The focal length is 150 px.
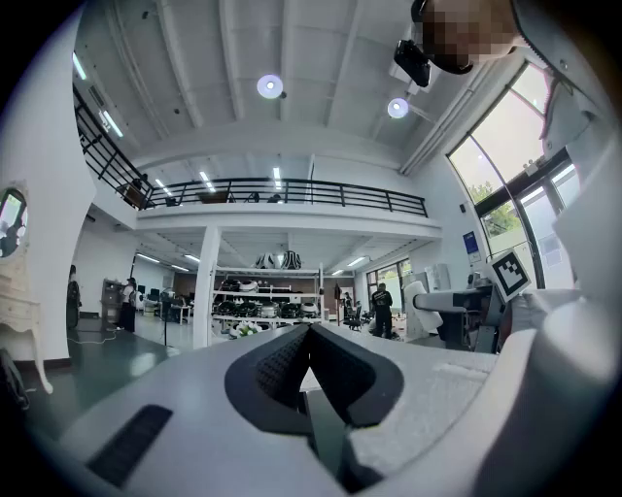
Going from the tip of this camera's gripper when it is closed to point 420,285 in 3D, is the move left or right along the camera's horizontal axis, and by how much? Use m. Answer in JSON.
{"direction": "right", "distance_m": 0.187}

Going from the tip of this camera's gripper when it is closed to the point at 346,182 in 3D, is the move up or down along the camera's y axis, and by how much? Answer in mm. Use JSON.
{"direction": "up", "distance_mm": 1843}

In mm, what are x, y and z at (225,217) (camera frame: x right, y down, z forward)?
(-1579, -598, 2498)

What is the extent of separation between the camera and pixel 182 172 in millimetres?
4560

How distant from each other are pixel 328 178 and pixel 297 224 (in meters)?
1.848

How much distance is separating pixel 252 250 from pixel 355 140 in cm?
476.0

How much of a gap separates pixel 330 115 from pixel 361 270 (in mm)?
5597

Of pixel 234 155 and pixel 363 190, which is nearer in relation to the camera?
pixel 363 190

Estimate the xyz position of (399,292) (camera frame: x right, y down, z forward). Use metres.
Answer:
(3.305, 1.591, 4.810)

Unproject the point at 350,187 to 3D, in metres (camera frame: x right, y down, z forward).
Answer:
(0.954, -1.480, 3.276)

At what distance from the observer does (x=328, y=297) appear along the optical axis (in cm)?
581.2

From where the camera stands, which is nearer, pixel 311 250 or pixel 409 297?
pixel 409 297

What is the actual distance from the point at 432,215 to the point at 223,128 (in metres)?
6.660

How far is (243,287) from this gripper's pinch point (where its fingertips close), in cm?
270.2

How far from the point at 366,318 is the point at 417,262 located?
3.201 meters

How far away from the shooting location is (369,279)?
584.4 centimetres

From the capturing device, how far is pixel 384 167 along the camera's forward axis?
12.971 ft

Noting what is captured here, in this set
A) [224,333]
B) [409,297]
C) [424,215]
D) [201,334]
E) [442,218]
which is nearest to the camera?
[409,297]

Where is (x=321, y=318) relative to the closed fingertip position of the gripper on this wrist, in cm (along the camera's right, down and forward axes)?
(17.4, 110.7, 220.2)

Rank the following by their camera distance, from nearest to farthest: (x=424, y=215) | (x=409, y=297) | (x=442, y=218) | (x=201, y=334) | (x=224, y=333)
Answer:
(x=409, y=297) < (x=201, y=334) < (x=224, y=333) < (x=442, y=218) < (x=424, y=215)

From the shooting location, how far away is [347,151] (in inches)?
142.07

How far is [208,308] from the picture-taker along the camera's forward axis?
2.105 m

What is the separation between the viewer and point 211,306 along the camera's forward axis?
2155mm

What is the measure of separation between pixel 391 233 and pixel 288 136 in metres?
3.732

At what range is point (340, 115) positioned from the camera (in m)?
3.310

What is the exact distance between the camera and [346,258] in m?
4.726
